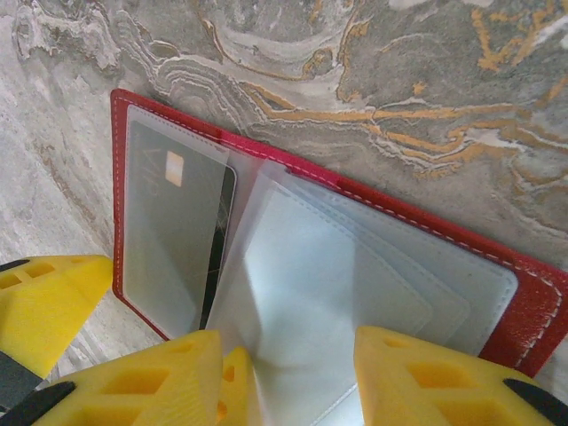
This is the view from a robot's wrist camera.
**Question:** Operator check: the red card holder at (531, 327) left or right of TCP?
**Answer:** right

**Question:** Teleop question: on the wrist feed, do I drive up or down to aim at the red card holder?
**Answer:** up

